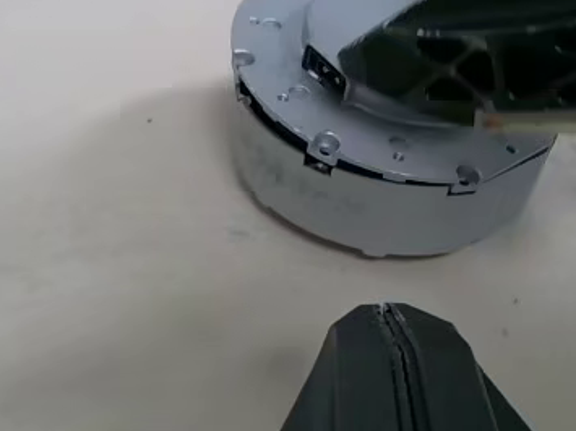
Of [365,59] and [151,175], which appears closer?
[365,59]

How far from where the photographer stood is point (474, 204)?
0.507ft

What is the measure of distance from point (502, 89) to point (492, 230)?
58 mm

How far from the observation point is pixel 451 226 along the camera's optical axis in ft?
0.520

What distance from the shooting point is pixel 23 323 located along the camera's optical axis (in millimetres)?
144

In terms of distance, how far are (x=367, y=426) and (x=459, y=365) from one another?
0.56 inches

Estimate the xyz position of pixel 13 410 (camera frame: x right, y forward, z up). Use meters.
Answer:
(-0.055, 0.128, -0.039)

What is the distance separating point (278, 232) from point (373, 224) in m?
0.028

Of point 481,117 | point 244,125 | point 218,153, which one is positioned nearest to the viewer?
point 481,117

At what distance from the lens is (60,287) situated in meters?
0.152

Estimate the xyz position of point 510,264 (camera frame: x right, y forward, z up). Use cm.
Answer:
(5.9, 16.7, -1.3)

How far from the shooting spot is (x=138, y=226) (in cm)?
17.0

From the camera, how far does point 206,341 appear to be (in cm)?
14.4

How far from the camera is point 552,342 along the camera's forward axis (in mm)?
148

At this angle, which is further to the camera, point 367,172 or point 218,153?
point 218,153

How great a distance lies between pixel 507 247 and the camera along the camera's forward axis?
0.565 feet

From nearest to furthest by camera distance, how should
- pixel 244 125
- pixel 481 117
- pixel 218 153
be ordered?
pixel 481 117 < pixel 244 125 < pixel 218 153

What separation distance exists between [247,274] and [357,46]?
0.197 ft

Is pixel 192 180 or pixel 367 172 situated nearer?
pixel 367 172

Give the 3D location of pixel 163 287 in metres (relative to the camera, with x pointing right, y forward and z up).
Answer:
(-0.030, 0.155, -0.018)

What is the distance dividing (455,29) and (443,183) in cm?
3.8

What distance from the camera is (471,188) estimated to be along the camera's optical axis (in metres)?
0.148

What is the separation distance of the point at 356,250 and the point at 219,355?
4.9cm
